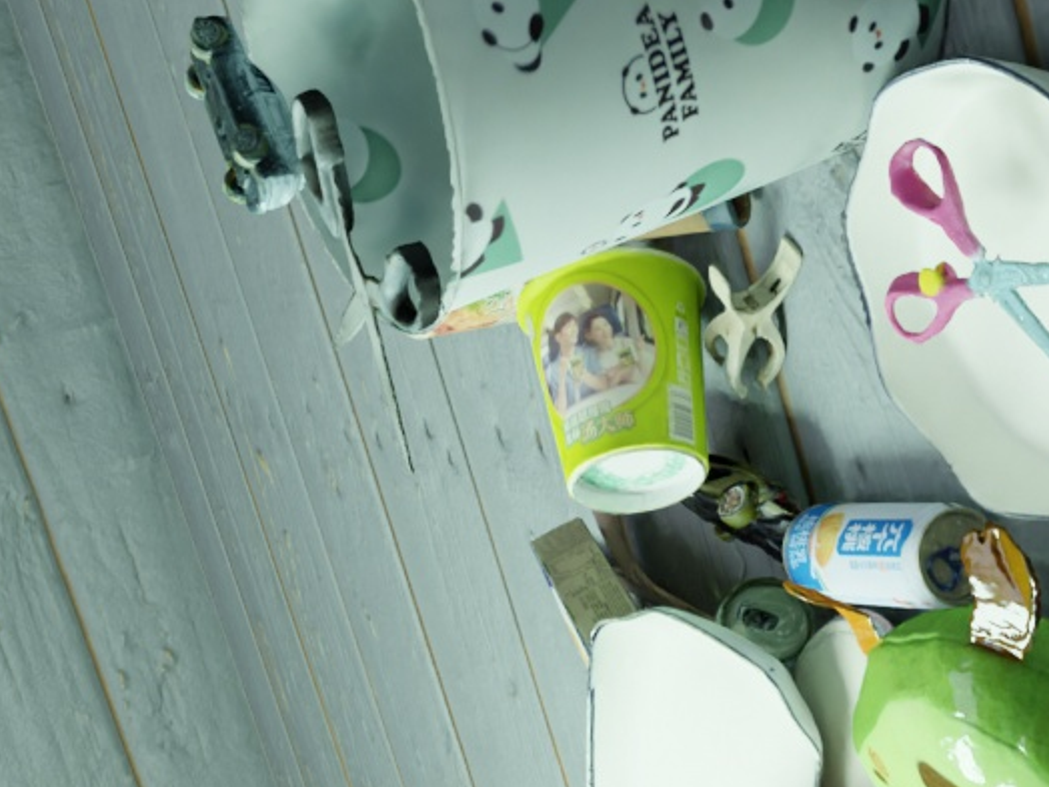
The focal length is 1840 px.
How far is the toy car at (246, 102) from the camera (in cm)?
80.9
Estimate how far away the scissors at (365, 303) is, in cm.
78.3
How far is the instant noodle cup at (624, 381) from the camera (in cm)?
104.5
